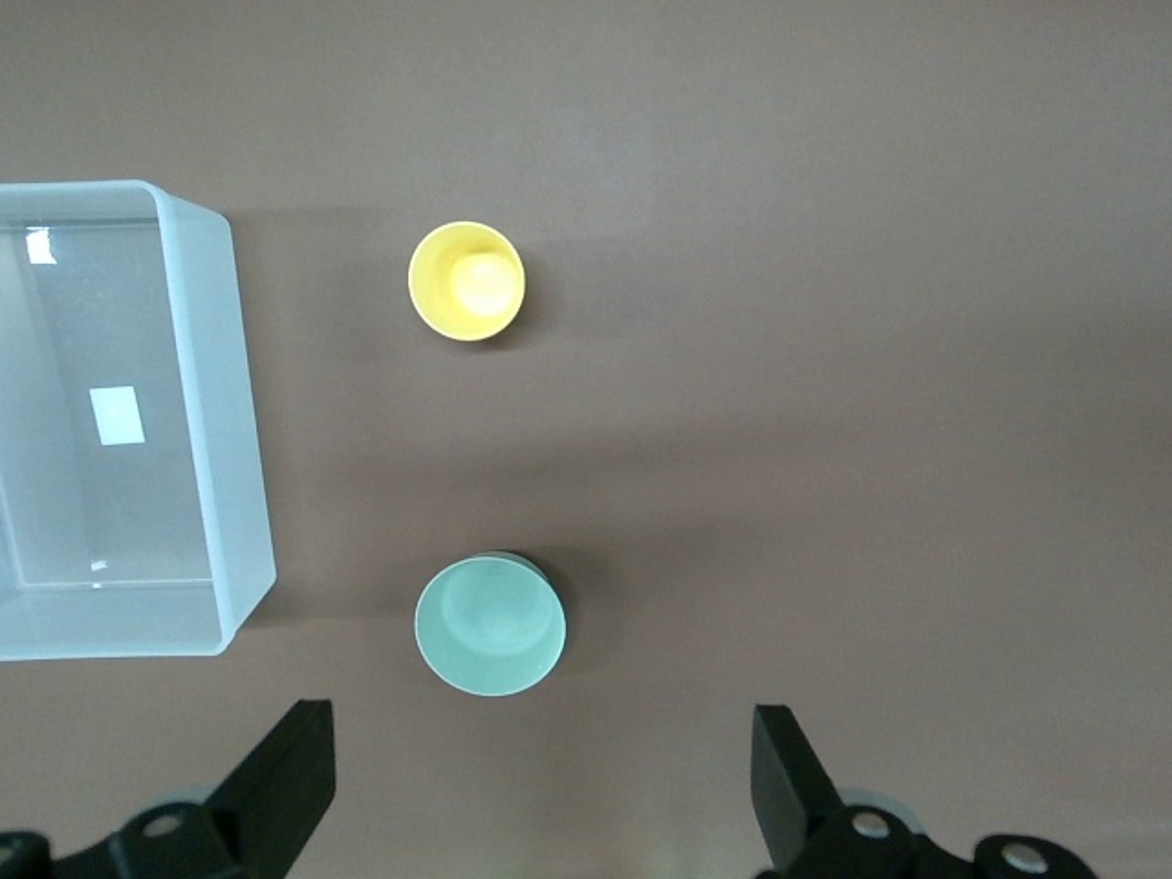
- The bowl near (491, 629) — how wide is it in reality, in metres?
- I'd say 0.119 metres.
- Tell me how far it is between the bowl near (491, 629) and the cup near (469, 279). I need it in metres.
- I get 0.295 metres.
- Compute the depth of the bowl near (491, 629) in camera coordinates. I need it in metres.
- I'd say 0.614 metres.
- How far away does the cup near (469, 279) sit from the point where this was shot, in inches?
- It's 21.5 inches away.
